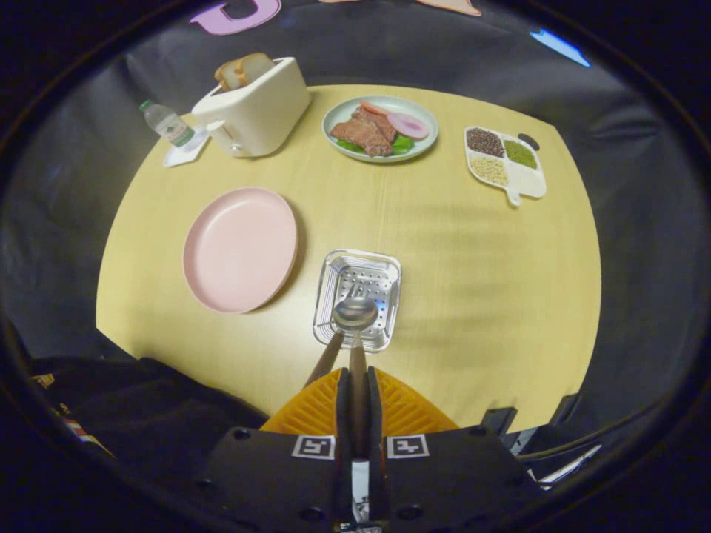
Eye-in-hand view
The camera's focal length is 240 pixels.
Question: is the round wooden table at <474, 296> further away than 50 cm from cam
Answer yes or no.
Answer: No.

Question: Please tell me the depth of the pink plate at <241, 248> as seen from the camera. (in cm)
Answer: 35.0 cm.

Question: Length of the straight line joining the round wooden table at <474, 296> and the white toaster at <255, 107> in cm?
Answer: 45.2 cm.

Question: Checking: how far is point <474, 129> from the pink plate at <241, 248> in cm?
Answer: 48.2 cm.

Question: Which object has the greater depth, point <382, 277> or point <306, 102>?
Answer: Point <306, 102>.

